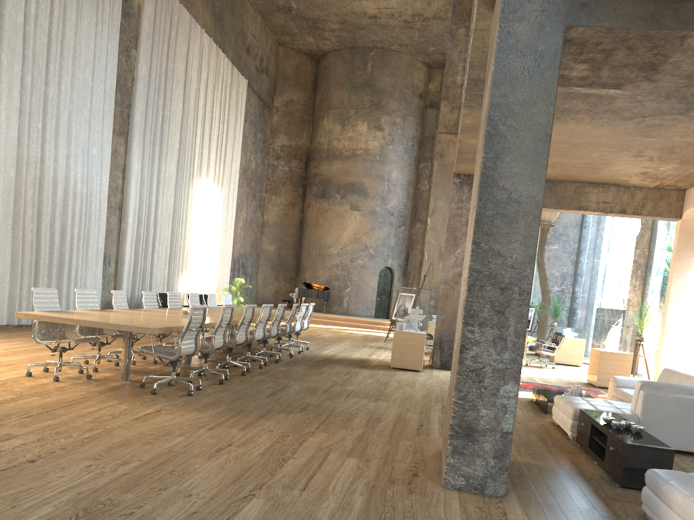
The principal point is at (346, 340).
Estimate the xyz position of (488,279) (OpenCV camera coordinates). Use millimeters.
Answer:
(990, -429, 4175)

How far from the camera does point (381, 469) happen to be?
4.62 meters

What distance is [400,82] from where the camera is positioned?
25.1m

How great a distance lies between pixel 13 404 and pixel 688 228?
1130cm

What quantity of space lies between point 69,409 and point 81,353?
3895mm

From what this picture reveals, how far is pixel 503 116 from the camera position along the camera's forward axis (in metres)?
4.09

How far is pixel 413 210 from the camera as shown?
2675cm

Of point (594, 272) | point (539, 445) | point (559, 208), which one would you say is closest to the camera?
point (539, 445)

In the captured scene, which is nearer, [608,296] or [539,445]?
[539,445]

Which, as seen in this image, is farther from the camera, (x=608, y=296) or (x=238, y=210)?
(x=608, y=296)

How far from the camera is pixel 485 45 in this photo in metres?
5.78

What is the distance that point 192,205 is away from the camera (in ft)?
60.7

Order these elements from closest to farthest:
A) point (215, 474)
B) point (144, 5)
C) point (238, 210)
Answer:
point (215, 474) → point (144, 5) → point (238, 210)

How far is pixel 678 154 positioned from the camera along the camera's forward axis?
8.78 meters

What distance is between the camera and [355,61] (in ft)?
81.9

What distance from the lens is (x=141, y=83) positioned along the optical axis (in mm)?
14732

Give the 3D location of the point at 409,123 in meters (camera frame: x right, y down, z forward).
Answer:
(2.67, -9.34, 25.63)

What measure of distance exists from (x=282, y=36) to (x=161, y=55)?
10.7 meters

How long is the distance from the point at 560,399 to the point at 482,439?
3219 millimetres

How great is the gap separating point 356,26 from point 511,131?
855 inches

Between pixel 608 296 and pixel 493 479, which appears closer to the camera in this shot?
pixel 493 479

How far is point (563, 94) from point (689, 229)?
5817mm

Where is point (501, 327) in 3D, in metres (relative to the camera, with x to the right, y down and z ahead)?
(1.09, -0.09, 4.18)
